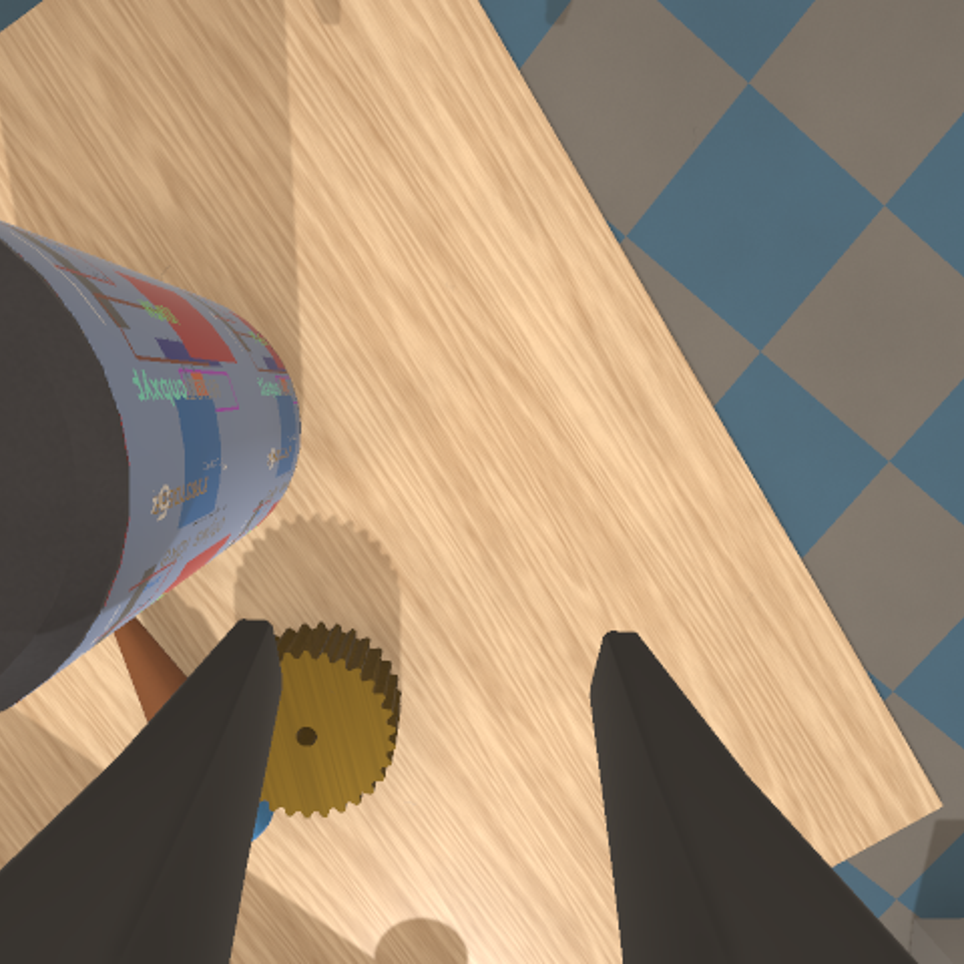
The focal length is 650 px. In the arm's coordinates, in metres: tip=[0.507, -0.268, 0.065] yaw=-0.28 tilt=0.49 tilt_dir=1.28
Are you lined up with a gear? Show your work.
Gear: at (338, 717)
Spot straight below the gripper: (440, 531)
Offset right in the picture ≈ -0.026 m
Offset up in the picture ≈ -0.047 m
Picture right, in the arm's axes = (cos(yaw), sin(yaw)) = (cos(-0.28), sin(-0.28)) = (0.961, -0.276)
Picture up, in the arm's axes = (-sin(yaw), cos(yaw)) = (0.276, 0.961)
Move = offset right * picture right + offset up * picture up = -0.026 * (0.961, -0.276) + (-0.047) * (0.276, 0.961) = (-0.038, -0.038) m
Goal = tip + move = (0.507, -0.268) + (-0.038, -0.038) = (0.469, -0.306) m
Distance to move = sqrt((-0.038)^2 + (-0.038)^2) = 0.054 m
Lined up (within 0.02 m)? 0.054 >= 0.02, so no
